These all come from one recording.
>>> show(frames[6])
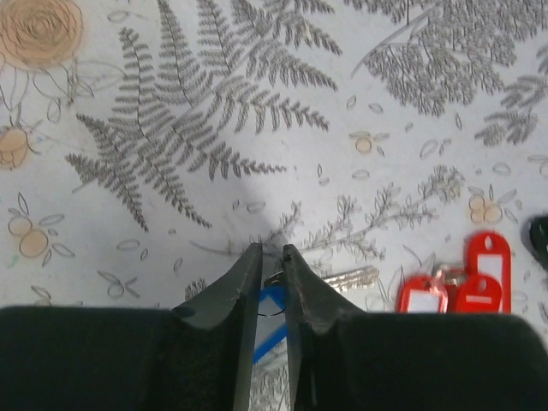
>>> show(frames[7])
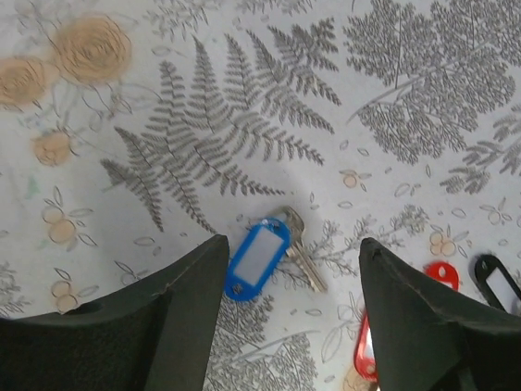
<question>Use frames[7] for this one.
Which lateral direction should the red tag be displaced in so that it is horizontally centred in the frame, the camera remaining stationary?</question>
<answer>left</answer>
